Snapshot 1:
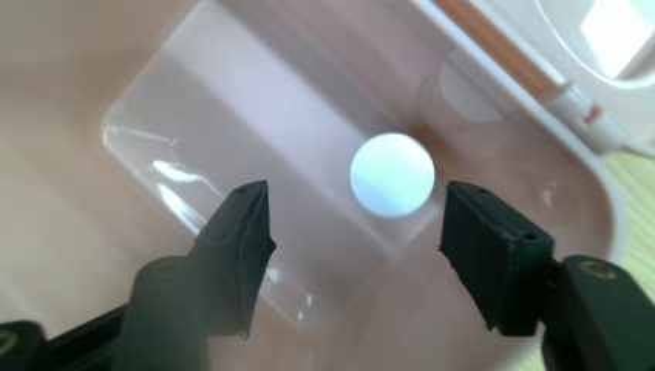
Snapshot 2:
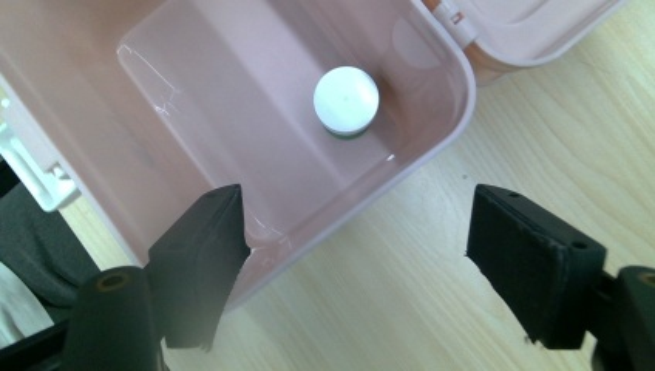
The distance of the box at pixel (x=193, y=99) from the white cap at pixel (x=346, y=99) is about 133 mm.
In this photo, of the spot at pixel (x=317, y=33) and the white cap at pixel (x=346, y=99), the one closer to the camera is the white cap at pixel (x=346, y=99).
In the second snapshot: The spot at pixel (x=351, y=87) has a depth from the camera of 205 mm.
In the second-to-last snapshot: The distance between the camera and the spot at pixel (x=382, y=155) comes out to 160 mm.
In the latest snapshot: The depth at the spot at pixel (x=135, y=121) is 226 mm.
